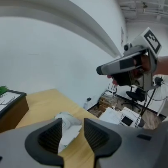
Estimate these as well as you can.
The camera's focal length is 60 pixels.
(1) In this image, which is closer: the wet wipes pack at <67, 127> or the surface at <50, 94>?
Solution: wet wipes pack at <67, 127>
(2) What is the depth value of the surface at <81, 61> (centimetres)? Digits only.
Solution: 77.2
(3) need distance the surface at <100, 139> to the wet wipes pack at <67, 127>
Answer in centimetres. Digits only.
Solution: 18.8
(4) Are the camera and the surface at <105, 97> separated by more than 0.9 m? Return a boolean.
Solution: True
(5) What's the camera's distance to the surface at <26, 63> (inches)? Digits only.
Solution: 13.1
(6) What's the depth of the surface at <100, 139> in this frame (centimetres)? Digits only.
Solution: 6.4
